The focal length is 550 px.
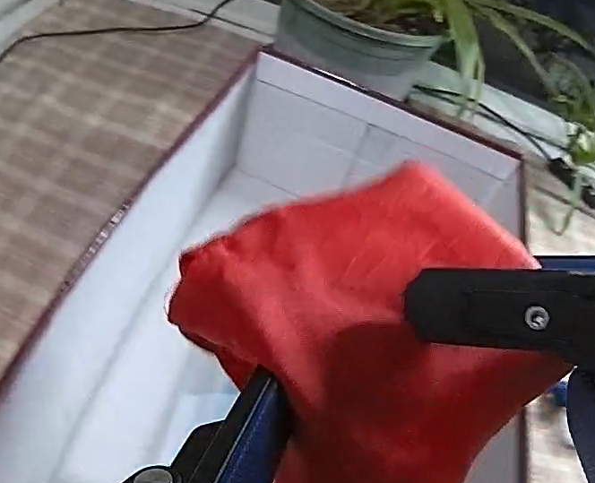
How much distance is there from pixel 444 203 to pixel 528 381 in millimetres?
54

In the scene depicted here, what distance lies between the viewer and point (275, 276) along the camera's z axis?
13.3 cm

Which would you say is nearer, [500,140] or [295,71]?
[295,71]

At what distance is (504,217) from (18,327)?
0.964ft

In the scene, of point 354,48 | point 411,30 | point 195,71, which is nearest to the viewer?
point 354,48

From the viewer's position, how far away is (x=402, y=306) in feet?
0.40

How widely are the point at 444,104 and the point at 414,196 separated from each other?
450mm

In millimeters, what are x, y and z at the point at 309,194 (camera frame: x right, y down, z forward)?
(9, -35, 407)

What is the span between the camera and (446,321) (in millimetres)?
114

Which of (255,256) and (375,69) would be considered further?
(375,69)

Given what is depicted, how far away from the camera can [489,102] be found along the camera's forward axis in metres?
0.57

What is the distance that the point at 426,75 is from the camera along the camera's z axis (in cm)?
56.2

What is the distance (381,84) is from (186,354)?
253mm

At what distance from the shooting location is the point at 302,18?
1.294ft

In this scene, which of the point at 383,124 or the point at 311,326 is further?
the point at 383,124

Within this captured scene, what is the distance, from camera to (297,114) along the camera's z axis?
1.193ft

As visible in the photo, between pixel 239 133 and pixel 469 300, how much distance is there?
0.971ft

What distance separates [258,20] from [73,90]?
0.743 feet

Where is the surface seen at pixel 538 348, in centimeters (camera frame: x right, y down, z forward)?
(4.5, 2.1, 9.6)

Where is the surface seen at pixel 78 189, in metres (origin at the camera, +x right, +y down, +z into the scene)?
(-0.154, -0.034, 0.362)

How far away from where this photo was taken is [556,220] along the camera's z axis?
1.569 ft

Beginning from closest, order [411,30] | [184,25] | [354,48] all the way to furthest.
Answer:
[354,48], [411,30], [184,25]

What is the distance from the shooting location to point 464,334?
11.1 cm
